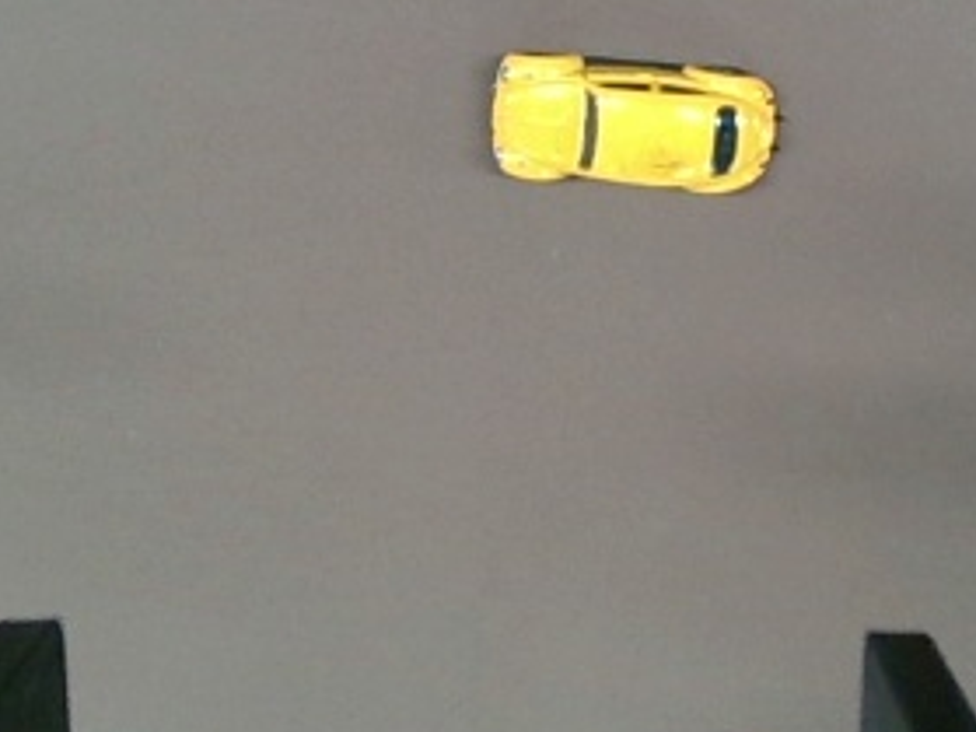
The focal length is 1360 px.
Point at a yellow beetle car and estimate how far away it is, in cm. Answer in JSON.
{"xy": [575, 117], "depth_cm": 49.7}
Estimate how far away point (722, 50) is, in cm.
51.8
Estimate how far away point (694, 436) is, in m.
0.553
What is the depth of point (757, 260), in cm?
53.5
